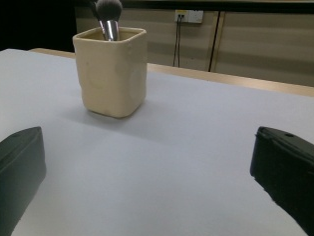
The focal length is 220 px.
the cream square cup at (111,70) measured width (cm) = 9.4
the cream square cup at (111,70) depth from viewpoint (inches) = 10.5
